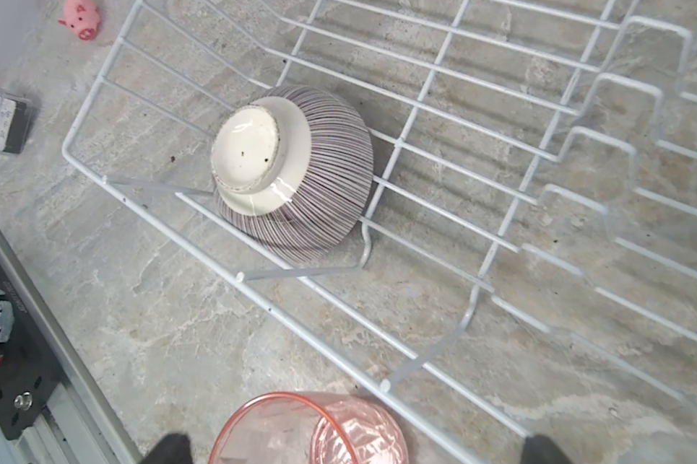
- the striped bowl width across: 3.7 inches
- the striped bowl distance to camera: 10.9 inches
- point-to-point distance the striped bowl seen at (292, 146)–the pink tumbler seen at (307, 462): 7.3 inches
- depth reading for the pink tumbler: 12.0 inches
